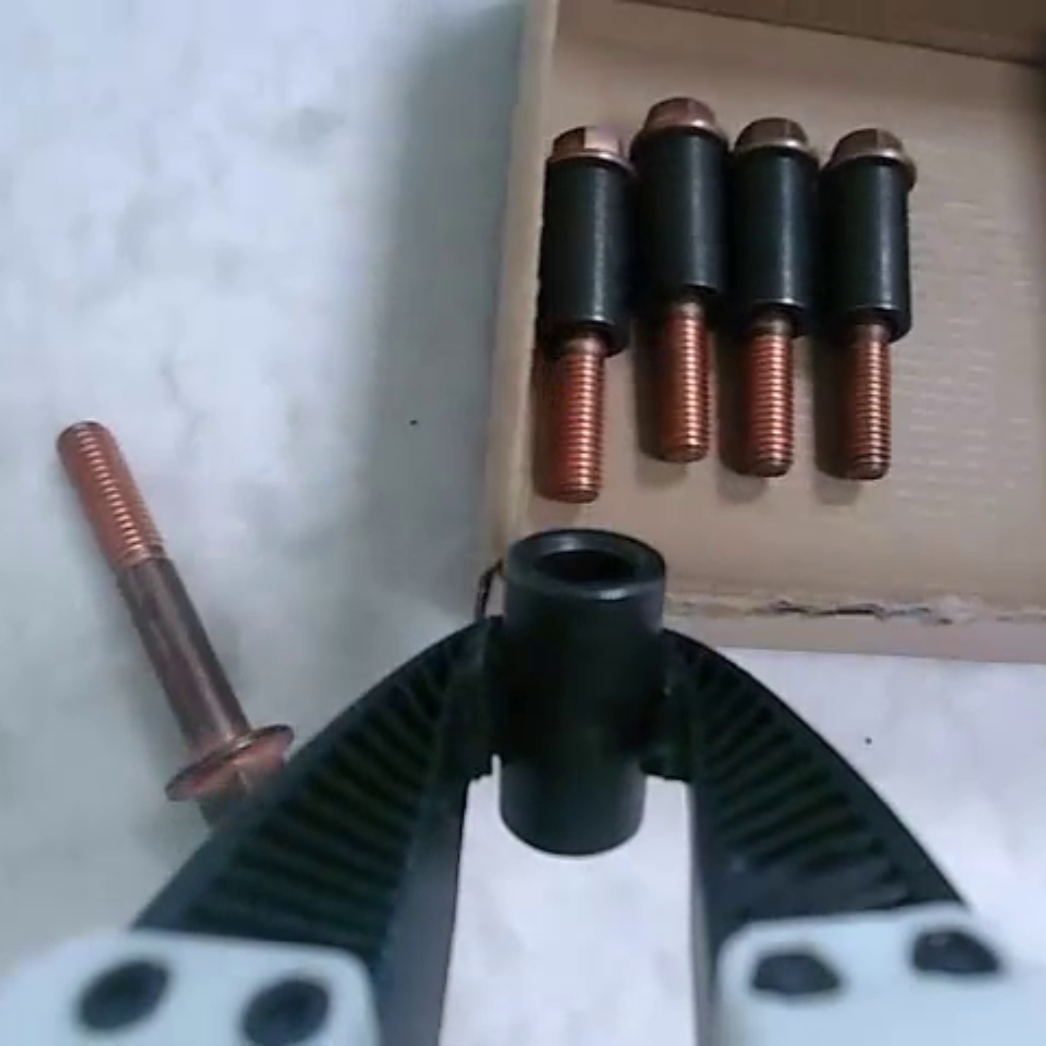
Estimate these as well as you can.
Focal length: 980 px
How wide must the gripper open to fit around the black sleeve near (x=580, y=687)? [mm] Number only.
23

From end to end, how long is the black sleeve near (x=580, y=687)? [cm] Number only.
4.3

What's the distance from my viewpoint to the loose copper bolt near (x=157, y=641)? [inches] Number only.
6.7

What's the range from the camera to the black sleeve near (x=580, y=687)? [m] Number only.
0.120

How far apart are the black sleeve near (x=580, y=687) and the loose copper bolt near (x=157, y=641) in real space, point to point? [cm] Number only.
9.1

